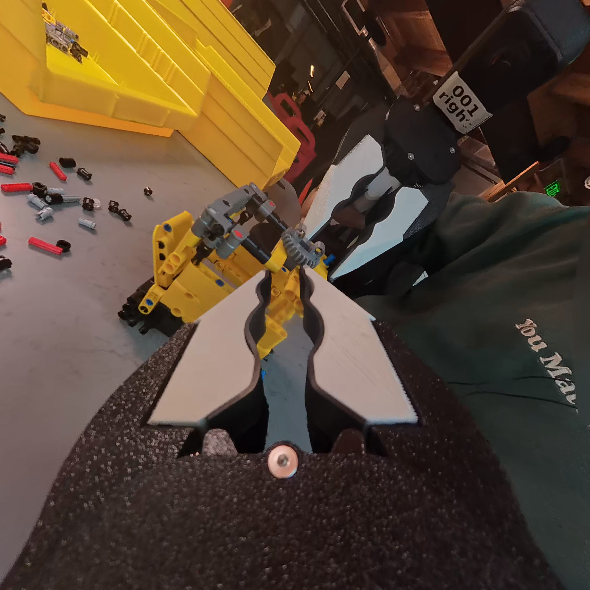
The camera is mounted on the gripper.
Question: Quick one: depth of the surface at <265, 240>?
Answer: 0.359 m

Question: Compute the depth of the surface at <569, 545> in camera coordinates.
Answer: 0.186 m

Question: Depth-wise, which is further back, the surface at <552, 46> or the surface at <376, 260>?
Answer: the surface at <376, 260>

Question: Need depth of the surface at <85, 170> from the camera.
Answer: 0.226 m

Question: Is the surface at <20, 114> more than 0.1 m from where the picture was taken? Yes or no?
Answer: yes

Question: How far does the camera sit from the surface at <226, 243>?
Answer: 0.132 m

